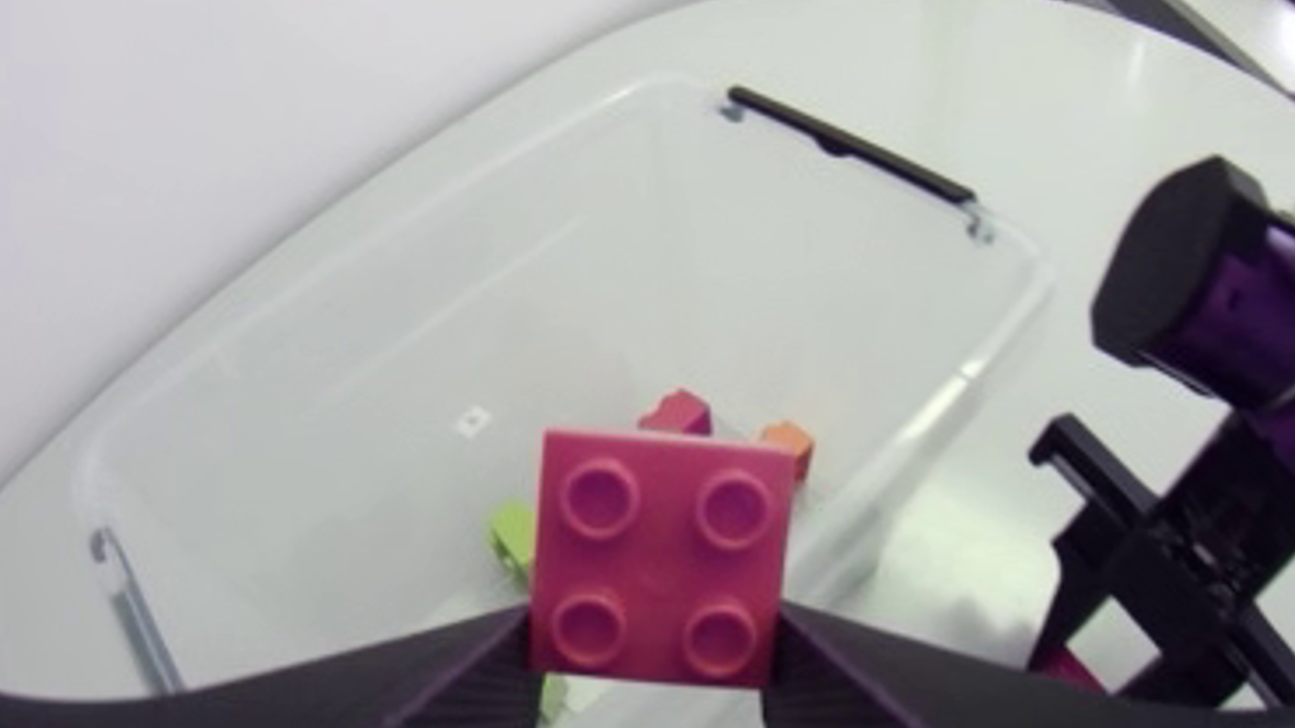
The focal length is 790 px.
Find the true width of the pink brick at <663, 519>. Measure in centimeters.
3.1 cm

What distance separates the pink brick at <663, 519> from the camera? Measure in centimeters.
9.9 cm

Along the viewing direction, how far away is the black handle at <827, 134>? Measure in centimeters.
26.3 cm

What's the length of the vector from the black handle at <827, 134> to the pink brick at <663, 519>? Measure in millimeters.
207 mm

